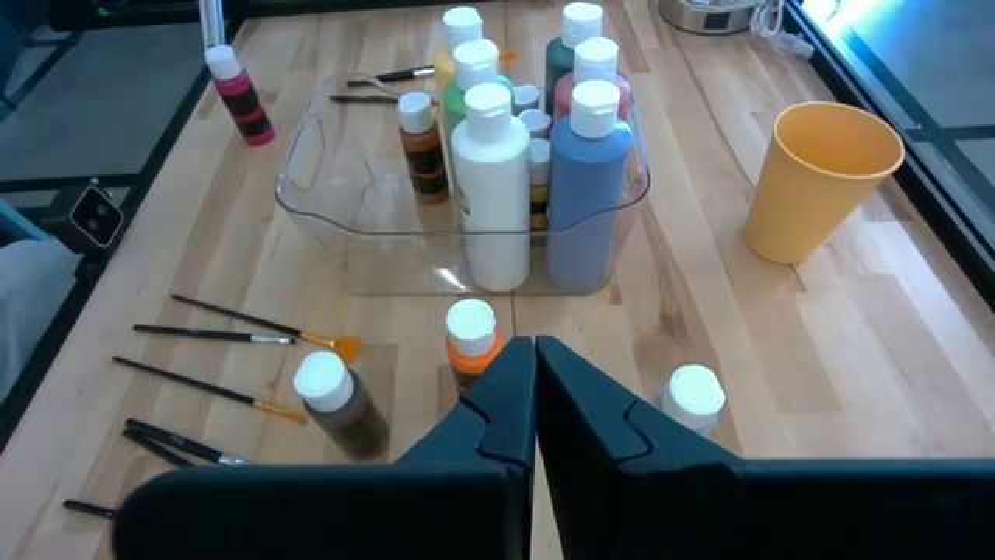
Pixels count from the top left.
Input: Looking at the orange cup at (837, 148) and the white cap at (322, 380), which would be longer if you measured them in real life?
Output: the orange cup
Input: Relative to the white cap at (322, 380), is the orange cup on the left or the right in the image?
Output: right
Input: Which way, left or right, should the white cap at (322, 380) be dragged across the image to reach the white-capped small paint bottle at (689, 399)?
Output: right
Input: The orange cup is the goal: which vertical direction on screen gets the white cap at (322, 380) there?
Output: up
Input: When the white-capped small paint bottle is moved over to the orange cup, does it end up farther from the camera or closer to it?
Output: farther
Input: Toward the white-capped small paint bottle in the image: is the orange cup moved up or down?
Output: down
